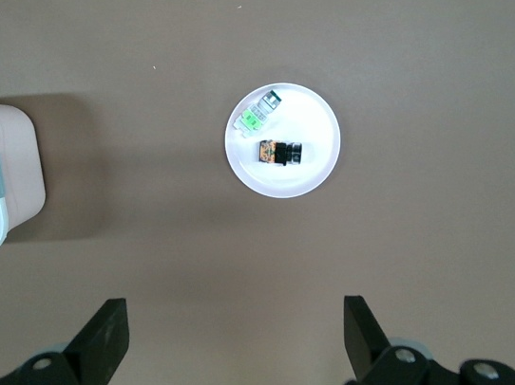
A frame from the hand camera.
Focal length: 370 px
Tell me the width of the plate seen at column 305, row 120 in the real world. In cm, please. Tell me briefly.
Answer: 18.3 centimeters, roughly.
